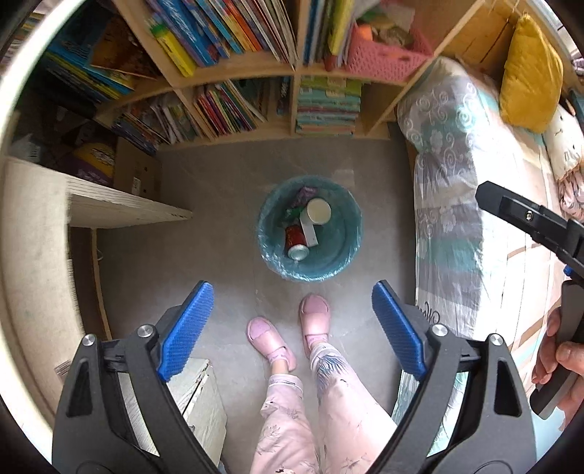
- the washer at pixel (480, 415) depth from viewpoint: not found
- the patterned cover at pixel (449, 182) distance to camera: 18.6 inches
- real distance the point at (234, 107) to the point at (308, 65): 11.6 inches
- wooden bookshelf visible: true
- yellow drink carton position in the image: no yellow drink carton in view
